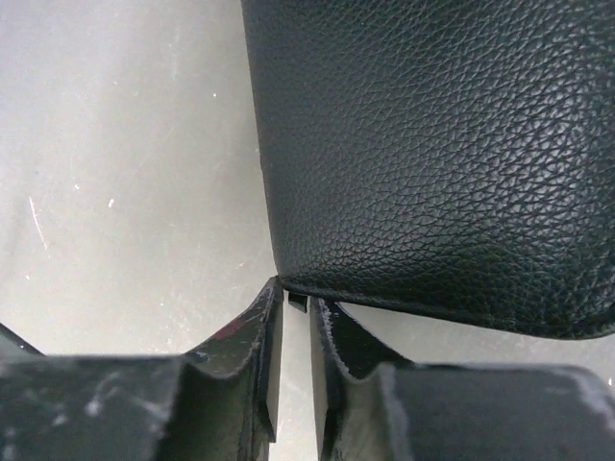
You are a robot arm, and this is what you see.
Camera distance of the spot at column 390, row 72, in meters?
0.103 m

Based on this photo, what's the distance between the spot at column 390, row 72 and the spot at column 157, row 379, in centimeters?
9.7 cm

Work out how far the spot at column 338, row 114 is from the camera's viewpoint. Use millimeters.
111 mm

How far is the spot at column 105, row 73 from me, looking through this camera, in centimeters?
16.6 cm

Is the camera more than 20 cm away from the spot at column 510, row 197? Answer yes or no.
No

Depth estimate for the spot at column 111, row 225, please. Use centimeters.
17.8 cm

